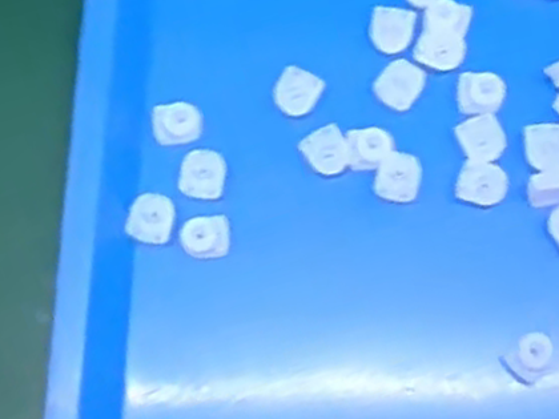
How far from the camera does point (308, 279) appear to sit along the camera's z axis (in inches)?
14.94

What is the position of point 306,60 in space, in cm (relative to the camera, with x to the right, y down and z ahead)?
(1.1, -6.0, 39.0)

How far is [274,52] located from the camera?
39.1 centimetres

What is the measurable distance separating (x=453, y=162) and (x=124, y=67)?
0.135m

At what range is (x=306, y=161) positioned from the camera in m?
0.382

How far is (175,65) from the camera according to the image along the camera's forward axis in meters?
0.393

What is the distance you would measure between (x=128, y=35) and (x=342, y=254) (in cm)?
12.1

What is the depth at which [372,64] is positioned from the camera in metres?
0.388

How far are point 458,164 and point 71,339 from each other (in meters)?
0.161

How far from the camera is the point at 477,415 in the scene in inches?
14.37

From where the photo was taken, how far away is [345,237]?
0.379 metres

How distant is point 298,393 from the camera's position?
1.226 feet

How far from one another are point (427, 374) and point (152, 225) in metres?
0.123

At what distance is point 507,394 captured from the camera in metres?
0.363

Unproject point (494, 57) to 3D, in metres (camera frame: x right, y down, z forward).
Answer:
(0.087, -0.061, 0.384)

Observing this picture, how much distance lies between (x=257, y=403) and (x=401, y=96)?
5.29 inches

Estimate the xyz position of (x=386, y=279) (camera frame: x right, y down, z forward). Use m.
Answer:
(0.043, 0.028, 0.377)

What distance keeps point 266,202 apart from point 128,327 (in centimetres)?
7.2
